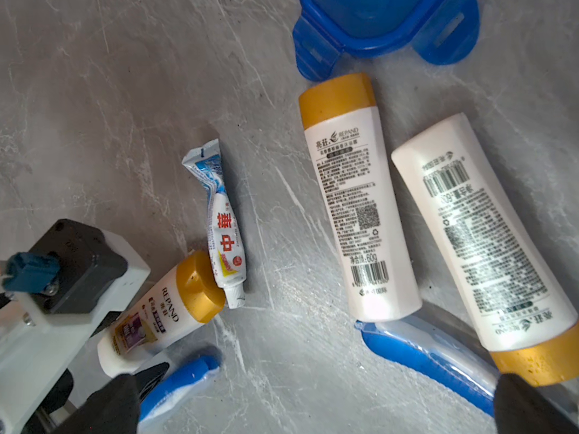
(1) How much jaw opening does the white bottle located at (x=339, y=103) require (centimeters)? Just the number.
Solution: 4
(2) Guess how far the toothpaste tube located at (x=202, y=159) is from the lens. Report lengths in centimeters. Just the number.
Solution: 23
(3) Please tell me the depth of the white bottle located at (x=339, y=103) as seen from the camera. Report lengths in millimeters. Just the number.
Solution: 185
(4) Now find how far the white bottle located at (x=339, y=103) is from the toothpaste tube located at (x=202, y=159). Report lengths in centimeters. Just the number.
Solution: 10
